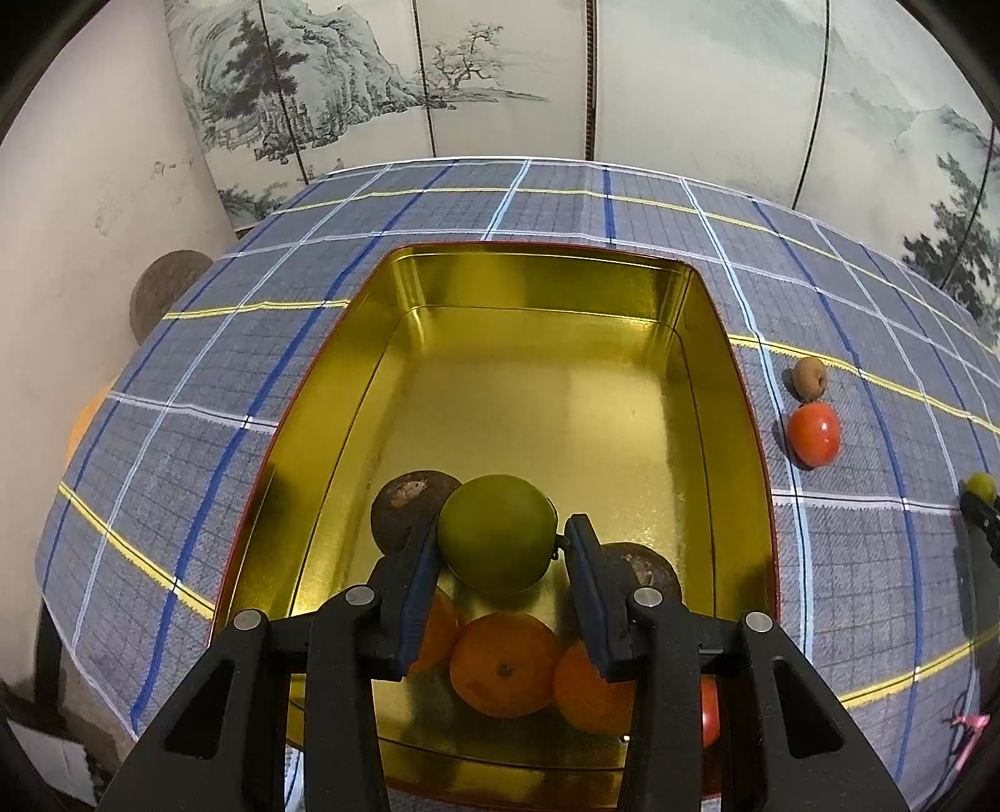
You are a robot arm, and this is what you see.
To pick up the green fruit at pixel [498, 523], how wide is it across in metres?
0.03 m

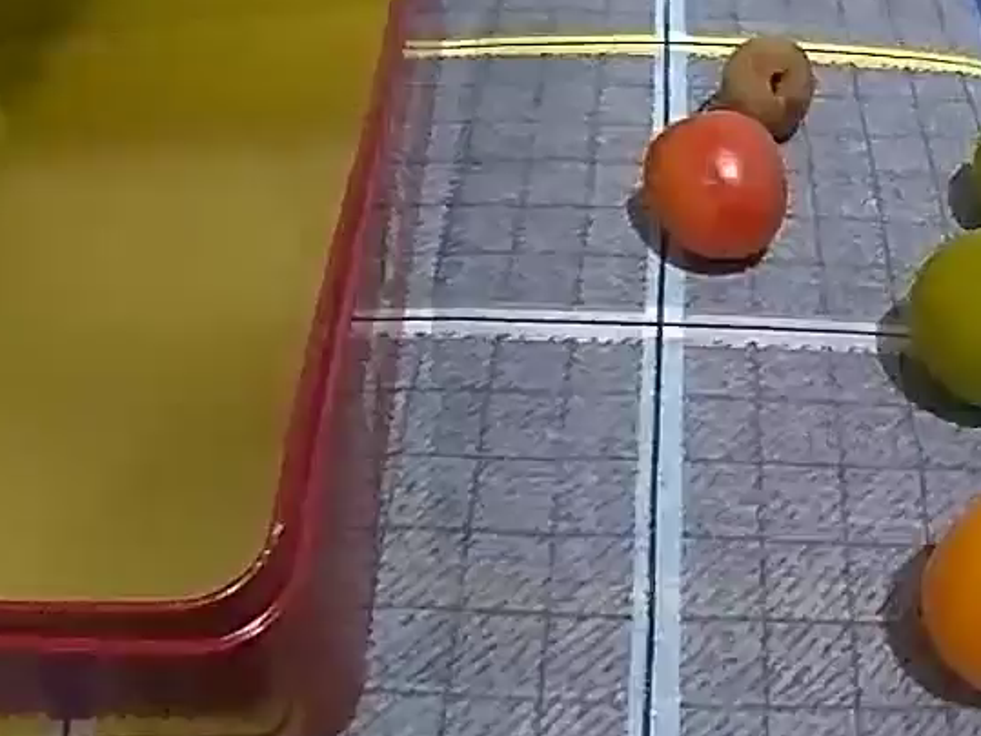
To pick up the small red tomato at pixel [707, 173], how wide is it across in metres?
0.03 m

